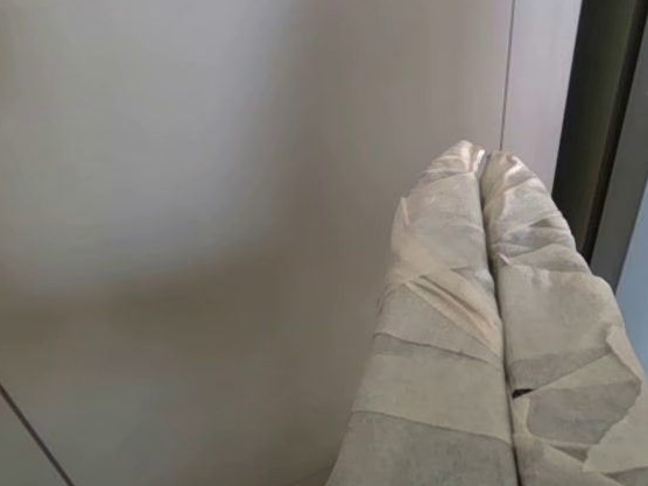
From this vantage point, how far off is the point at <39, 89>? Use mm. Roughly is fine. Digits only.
487
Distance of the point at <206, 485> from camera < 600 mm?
No.
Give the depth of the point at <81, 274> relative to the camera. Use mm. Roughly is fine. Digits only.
601
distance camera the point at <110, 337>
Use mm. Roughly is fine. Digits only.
659
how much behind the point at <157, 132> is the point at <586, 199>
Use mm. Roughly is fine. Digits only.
233
